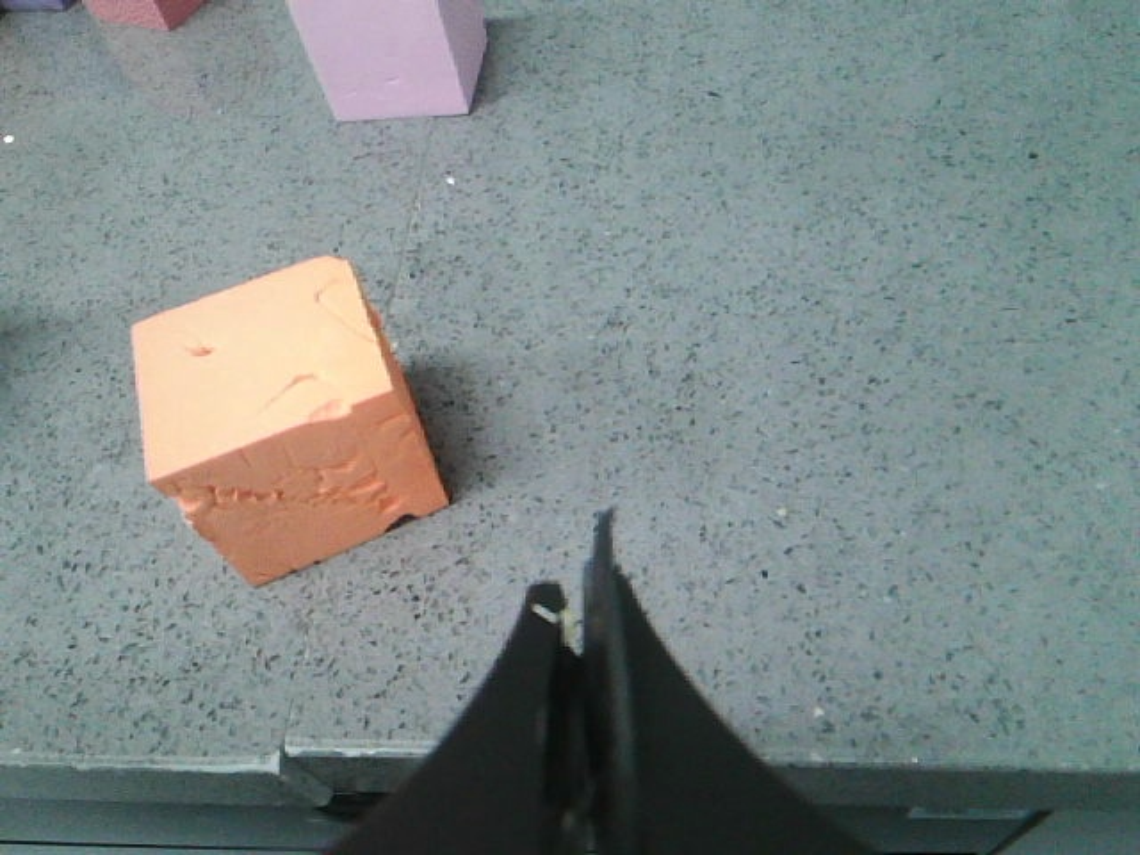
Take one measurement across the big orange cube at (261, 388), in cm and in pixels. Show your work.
True span ~ 8.3 cm
Edge pixels: (225, 290), (323, 558)
Apparent span = sqrt((323 - 225)**2 + (558 - 290)**2) = 285 px
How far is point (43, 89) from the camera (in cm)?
45.9
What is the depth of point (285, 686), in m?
0.242
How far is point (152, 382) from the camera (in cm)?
23.5
